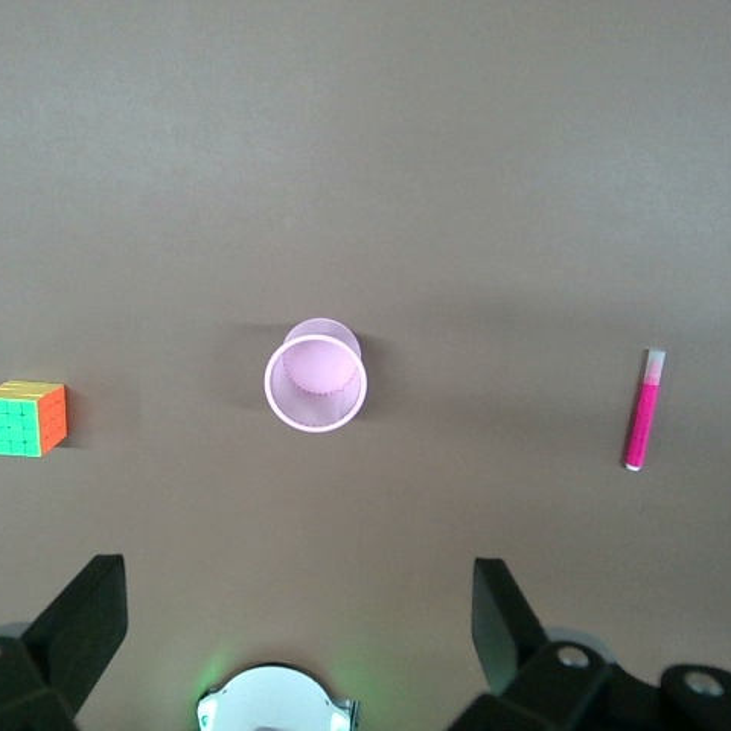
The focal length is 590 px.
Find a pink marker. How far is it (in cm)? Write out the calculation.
Pixel: (643, 408)
Edge pixels: (633, 470), (657, 349)
Span in pixels = sqrt((657 - 633)^2 + (470 - 349)^2) = 123 px
Physical span: about 13.2 cm
Depth = focal length * physical span / span in pixels = 590 * 13.2 / 123 = 63.3 cm
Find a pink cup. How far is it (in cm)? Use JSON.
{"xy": [316, 376], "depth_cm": 61.4}
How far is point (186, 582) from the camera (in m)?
0.69
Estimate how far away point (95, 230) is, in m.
0.59
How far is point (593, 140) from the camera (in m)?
0.56
